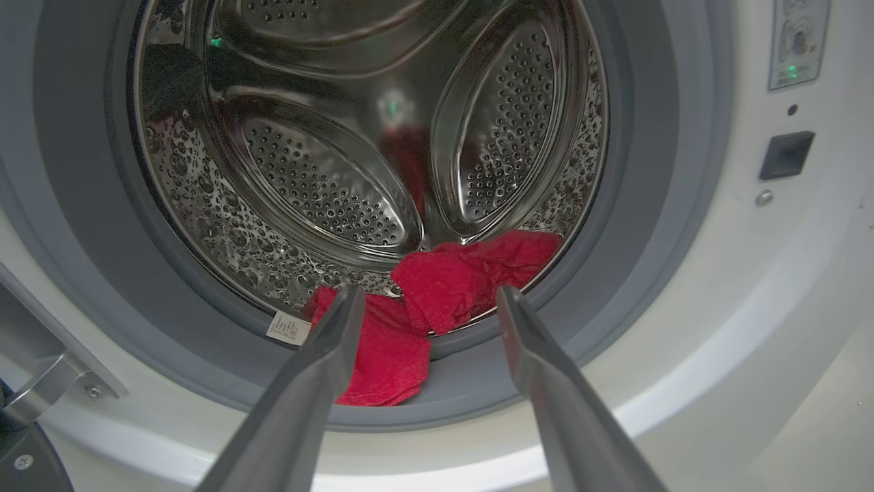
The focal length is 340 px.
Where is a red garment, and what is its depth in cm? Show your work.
Location: (450, 277)
Opposite edges: (396, 267), (456, 327)
Span in the image = sqrt((456 - 396)**2 + (327 - 267)**2) = 85 px
Physical span ~ 7.5 cm
Distance from the camera = focal length * physical span / span in the image = 340 * 7.5 / 85 = 30.0 cm
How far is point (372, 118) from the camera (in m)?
0.441
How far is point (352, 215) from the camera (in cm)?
52.3
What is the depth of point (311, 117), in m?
0.441
